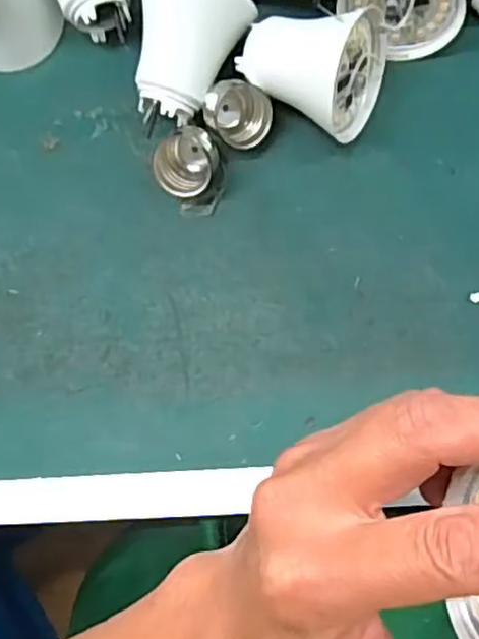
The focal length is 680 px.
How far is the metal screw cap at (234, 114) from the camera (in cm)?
31.0
